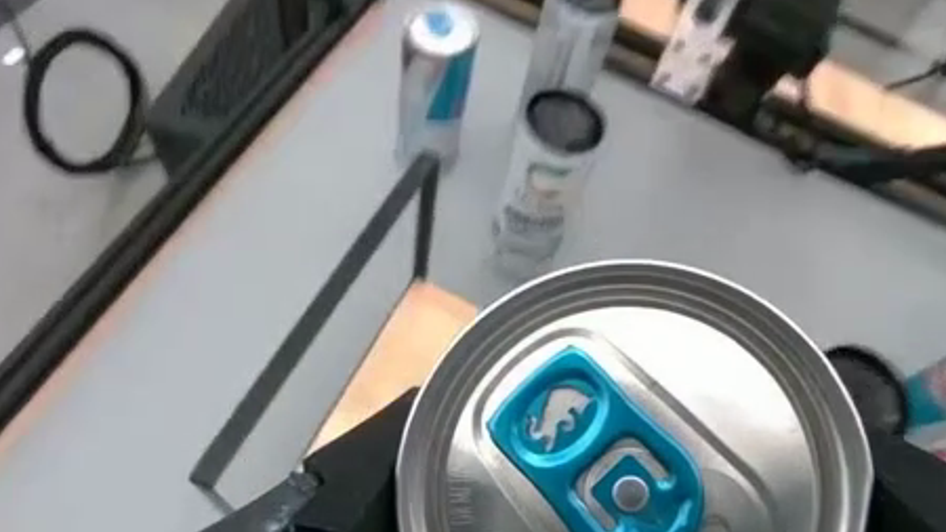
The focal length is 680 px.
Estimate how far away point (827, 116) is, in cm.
69.8
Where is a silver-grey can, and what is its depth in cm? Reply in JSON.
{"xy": [583, 1], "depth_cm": 49.2}
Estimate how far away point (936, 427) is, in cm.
51.6
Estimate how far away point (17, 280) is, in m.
1.291
